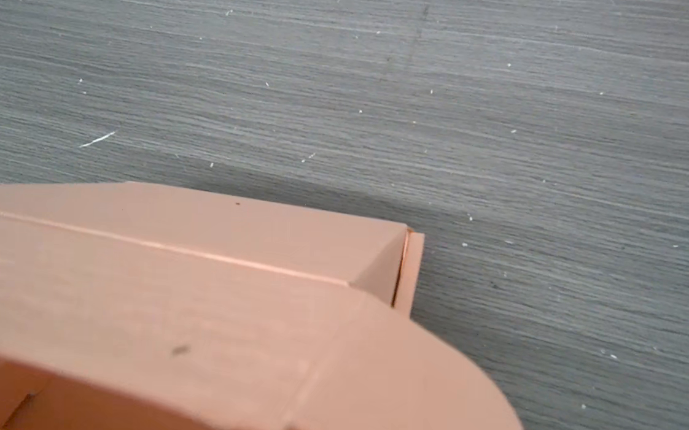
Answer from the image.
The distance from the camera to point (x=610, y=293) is 0.183 metres.
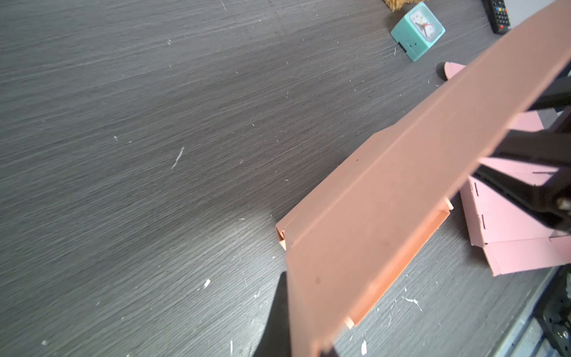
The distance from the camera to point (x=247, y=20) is 0.253 metres.
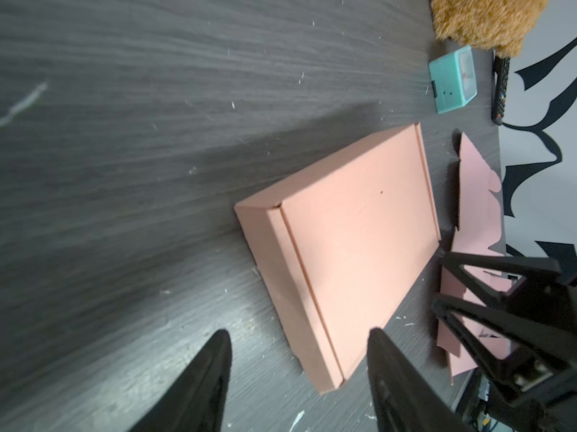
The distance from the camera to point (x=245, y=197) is 0.143 metres.
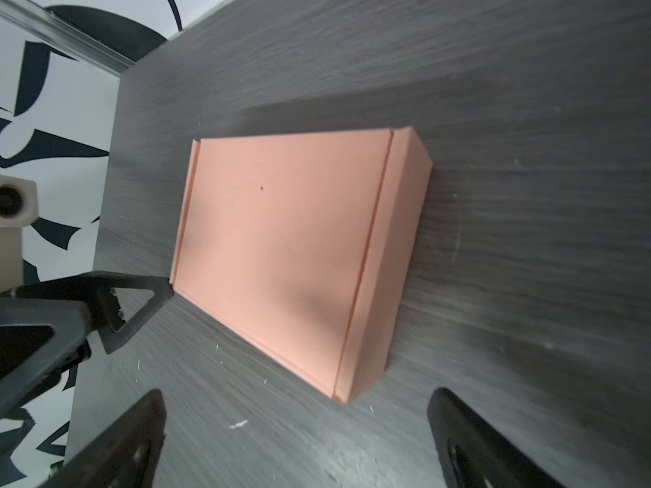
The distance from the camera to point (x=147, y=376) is 0.282 metres.
